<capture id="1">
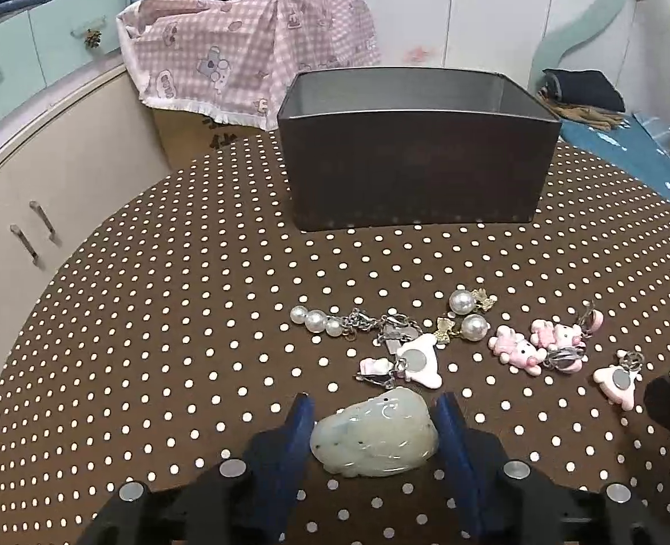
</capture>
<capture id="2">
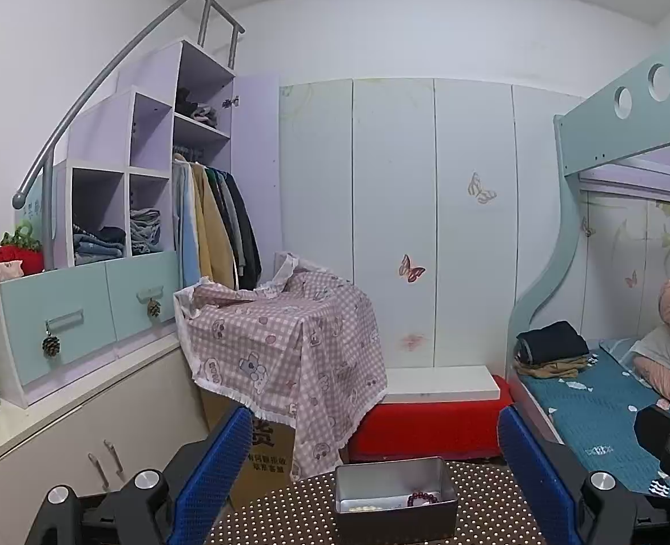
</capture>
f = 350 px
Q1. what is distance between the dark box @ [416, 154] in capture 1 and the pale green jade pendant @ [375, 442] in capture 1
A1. It's about 13.1cm.

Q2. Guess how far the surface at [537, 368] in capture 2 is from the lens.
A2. The camera is 133.5cm from the surface at [537, 368] in capture 2.

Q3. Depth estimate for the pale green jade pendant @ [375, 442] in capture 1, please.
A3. About 10.5cm.

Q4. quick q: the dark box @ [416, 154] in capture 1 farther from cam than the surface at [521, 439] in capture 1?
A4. Yes.

